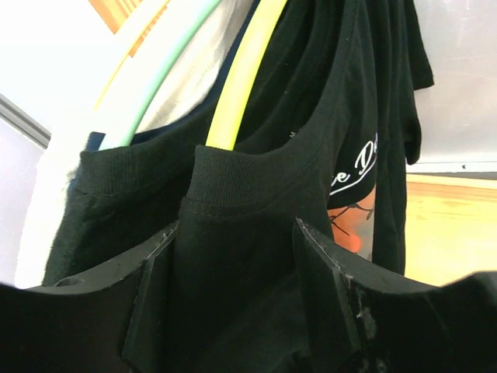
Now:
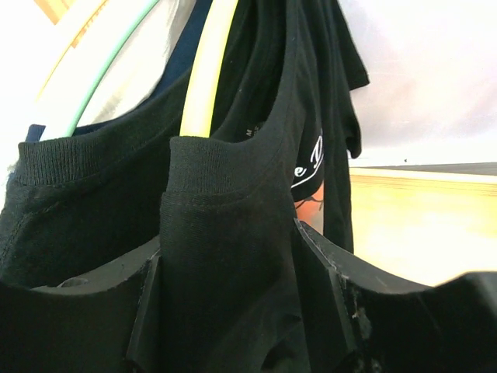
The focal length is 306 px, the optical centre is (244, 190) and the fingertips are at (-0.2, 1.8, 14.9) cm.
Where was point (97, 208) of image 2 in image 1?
[151, 219]
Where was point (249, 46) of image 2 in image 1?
[302, 47]
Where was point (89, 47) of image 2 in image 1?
[145, 58]
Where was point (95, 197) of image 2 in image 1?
[149, 207]
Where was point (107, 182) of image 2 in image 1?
[161, 190]
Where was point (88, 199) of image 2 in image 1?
[144, 209]
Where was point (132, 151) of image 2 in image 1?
[185, 159]
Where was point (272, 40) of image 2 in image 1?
[326, 40]
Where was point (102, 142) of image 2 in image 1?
[157, 151]
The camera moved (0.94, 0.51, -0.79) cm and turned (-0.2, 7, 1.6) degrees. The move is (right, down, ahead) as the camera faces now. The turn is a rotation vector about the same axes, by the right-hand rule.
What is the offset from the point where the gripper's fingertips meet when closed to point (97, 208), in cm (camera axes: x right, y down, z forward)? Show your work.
In image 1: (151, 219)
Lens distortion: small
With the camera's turn undone = (151, 219) rotated by (0.2, -7, -1.6) degrees = (109, 222)
Disparity in y = 222 - 208 = 14 px
Pixels from centre = 222 - 190 = 32 px
Depth = (focal length * move down - pixels from centre * move ahead) / disparity = (306 * 0.51 - 32 * (-0.79)) / 14 = (156.06 - (-25.28)) / 14 = 181.34 / 14 = 13.0 cm
Right of the camera = (x - centre x) * depth / focal length = (97 - 244) * 13.0 / 306 = -6.2 cm
Down from the camera = (y - centre y) * depth / focal length = (208 - 190) * 13.0 / 306 = 0.8 cm
Offset = (right, down, depth) - fingertips = (-6.2, 0.8, 13.0) - (-0.2, 1.8, 14.9) = (-6.0, -1.0, -1.9) cm
Between the fingers? no
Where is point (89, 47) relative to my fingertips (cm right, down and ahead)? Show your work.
In image 1: (145, 58)
Lens distortion: too large to triangulate
Depth ~ 14.3 cm
Right of the camera = (x - centre x) * depth / focal length = (89 - 244) * 14.3 / 306 = -7.2 cm
Down from the camera = (y - centre y) * depth / focal length = (47 - 190) * 14.3 / 306 = -6.7 cm
Offset = (right, down, depth) - fingertips = (-7.2, -6.7, 14.3) - (-0.2, 1.8, 14.9) = (-7.0, -8.5, -0.6) cm
Between the fingers? no
